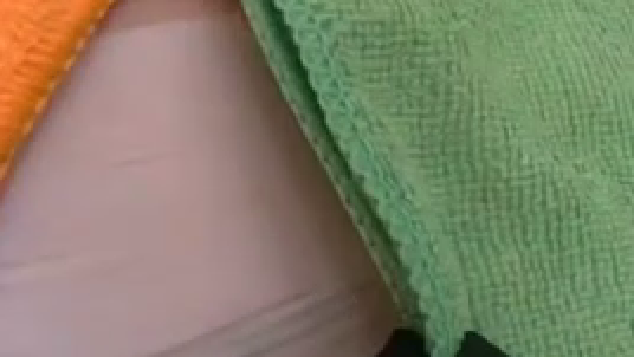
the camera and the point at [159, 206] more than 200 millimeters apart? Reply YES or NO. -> NO
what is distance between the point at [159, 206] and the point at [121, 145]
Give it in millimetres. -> 10
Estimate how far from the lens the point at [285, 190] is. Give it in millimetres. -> 112
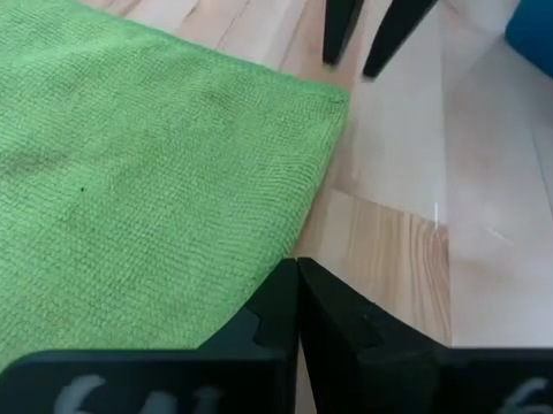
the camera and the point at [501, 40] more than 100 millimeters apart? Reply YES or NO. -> YES
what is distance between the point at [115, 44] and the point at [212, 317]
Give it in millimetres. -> 122
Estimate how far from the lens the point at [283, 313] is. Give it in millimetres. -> 71
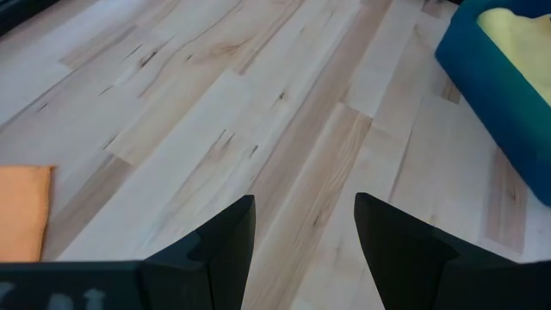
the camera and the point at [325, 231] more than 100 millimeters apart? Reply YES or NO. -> YES
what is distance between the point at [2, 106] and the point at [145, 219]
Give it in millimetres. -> 184
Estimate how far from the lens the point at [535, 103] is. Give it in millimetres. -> 271
